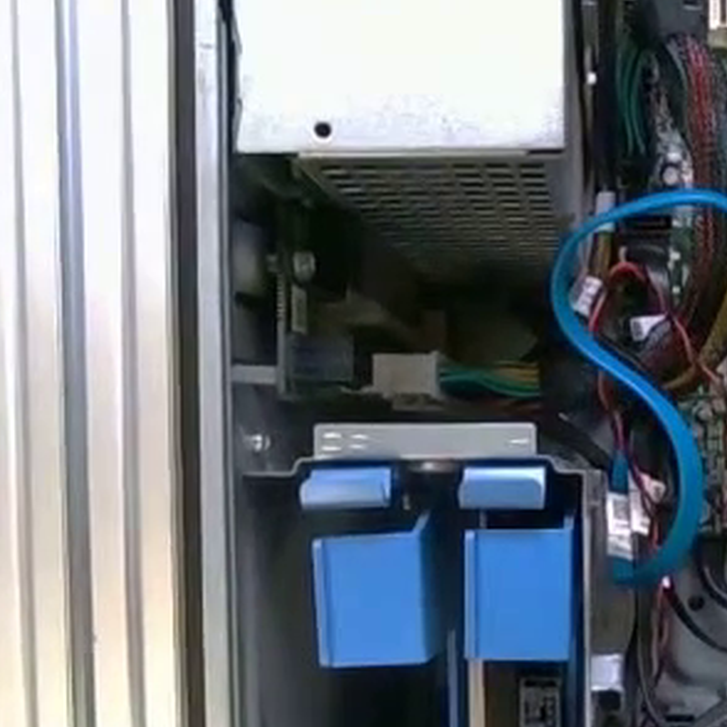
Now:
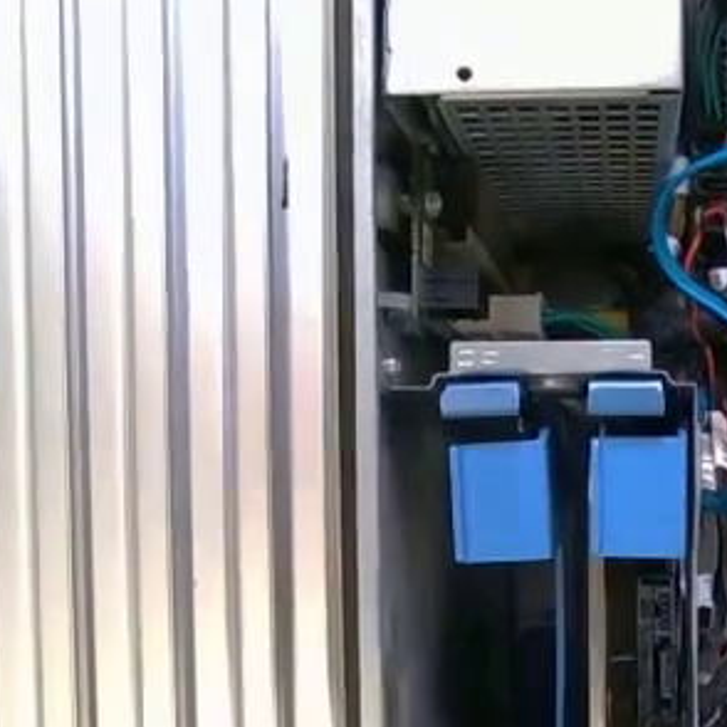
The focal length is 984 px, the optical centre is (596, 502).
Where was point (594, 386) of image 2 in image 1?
[469, 475]
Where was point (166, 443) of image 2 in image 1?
[61, 492]
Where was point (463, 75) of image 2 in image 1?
[321, 131]
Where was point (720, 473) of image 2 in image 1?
[637, 539]
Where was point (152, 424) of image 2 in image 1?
[45, 471]
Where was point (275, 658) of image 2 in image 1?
[178, 720]
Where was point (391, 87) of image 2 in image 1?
[242, 145]
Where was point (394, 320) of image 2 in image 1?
[263, 390]
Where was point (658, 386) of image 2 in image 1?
[540, 475]
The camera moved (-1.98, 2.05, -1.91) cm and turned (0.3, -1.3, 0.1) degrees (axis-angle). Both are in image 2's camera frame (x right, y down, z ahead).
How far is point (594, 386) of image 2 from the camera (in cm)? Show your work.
In image 1: (469, 475)
Lens distortion: small
With the camera's turn undone = (469, 475) rotated by (-0.3, 1.3, -0.1) degrees = (492, 480)
Parallax in x = 492 - 594 = -102 px
Pixels from centre = 492 - 596 = -104 px
Depth = (focal length · move right - pixels from centre · move ahead) / parallax = (984 · (-1.98) - (-104) · (-1.91)) / (-102) = (-1948.32 - 198.64) / (-102) = -2146.96 / (-102) = 21.0 cm
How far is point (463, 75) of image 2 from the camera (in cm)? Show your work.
In image 1: (321, 131)
Lens distortion: small
With the camera's turn undone = (321, 131) rotated by (-0.3, 1.3, -0.1) degrees = (345, 140)
Parallax in x = 345 - 463 = -118 px
Pixels from centre = 345 - 596 = -251 px
Depth = (focal length · move right - pixels from centre · move ahead) / parallax = (984 · (-1.98) - (-251) · (-1.91)) / (-118) = (-1948.32 - 479.41) / (-118) = -2427.73 / (-118) = 20.6 cm
